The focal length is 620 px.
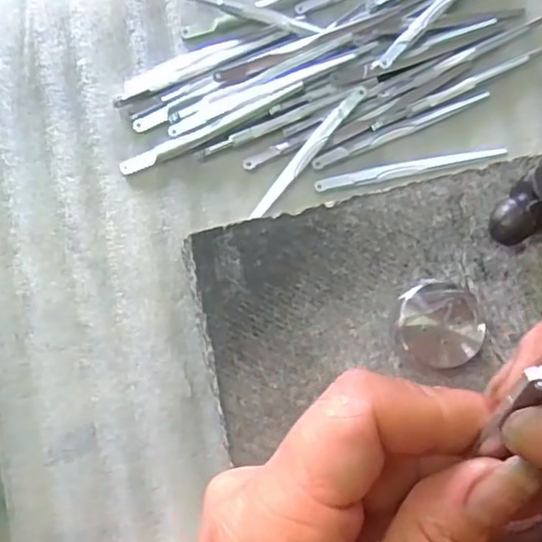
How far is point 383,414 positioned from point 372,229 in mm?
138

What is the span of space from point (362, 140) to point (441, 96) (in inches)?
1.96

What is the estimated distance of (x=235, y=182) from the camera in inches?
12.78

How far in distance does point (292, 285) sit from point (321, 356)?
32 millimetres

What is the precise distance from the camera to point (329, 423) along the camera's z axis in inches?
5.50

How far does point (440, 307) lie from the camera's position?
0.799 feet

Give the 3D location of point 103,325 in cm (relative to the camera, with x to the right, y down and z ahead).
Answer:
(-8.5, 2.8, 31.3)

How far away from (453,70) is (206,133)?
13.8cm

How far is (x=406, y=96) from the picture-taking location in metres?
0.33

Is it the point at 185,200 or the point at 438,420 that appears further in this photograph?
the point at 185,200

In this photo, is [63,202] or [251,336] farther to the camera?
[63,202]

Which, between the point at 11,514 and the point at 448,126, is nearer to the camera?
the point at 11,514

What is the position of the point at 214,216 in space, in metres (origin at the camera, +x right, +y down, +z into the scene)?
(-0.029, -0.028, 0.323)

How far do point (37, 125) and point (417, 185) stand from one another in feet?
0.66

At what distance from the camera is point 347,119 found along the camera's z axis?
0.33m

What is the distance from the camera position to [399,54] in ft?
1.07

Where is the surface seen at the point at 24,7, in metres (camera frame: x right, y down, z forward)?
(-0.134, -0.143, 0.338)

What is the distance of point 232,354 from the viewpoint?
258mm

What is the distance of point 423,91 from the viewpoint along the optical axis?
0.33 meters

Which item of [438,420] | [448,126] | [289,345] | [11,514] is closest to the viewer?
[438,420]

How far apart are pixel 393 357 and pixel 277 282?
2.26 inches

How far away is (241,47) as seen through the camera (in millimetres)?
333

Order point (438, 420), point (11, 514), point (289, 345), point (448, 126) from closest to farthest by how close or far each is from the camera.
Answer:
point (438, 420) → point (289, 345) → point (11, 514) → point (448, 126)
